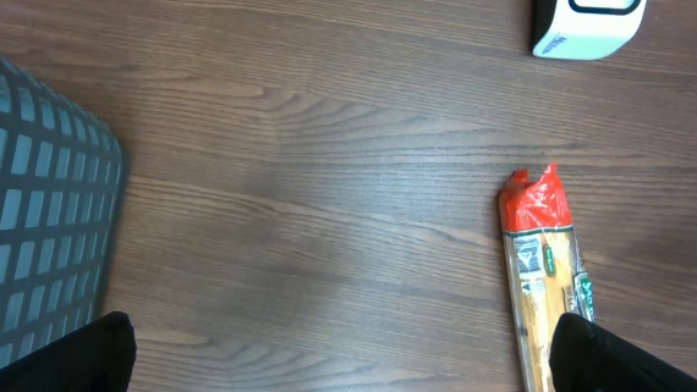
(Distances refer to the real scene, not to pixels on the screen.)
As the crow flies, the spot at x=542, y=357 to the spot at x=159, y=181 is 18 inches.
The estimated depth of the spot at x=669, y=23 from the camera is 19 inches.
From where the picture was taken, the spot at x=159, y=181 is about 17 inches away.
The spot at x=166, y=144 lies at roughly 17 inches from the camera.
The vector from the spot at x=330, y=292 to the spot at x=131, y=199 has a length of 10 inches.
The depth at the spot at x=237, y=143 is 17 inches.
